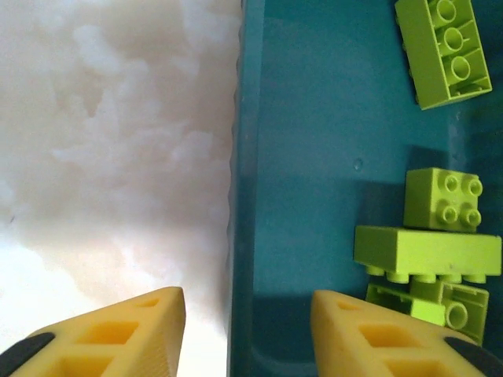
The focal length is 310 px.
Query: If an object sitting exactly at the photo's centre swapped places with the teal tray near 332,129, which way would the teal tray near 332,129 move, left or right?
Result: left
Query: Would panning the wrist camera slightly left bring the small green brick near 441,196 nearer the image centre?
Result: no
